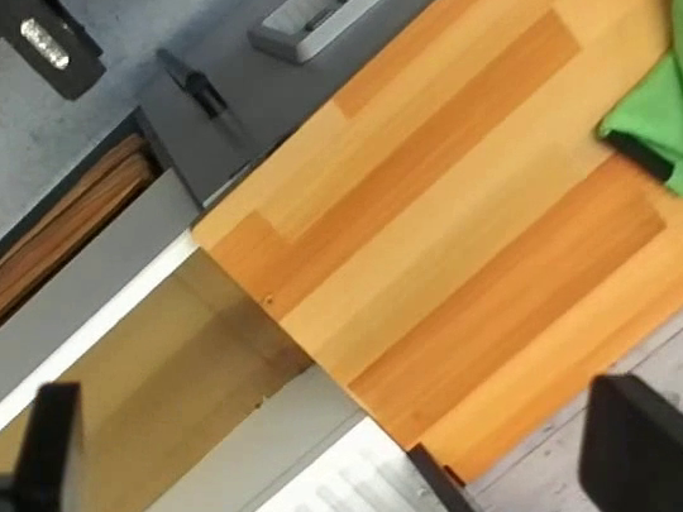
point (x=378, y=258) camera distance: 52.7 cm
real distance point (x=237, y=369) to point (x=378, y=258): 17.5 cm
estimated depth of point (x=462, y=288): 54.6 cm
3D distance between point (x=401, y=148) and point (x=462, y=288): 9.2 cm
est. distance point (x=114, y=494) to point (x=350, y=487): 18.2 cm
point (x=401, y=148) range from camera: 50.9 cm
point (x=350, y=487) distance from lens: 58.4 cm
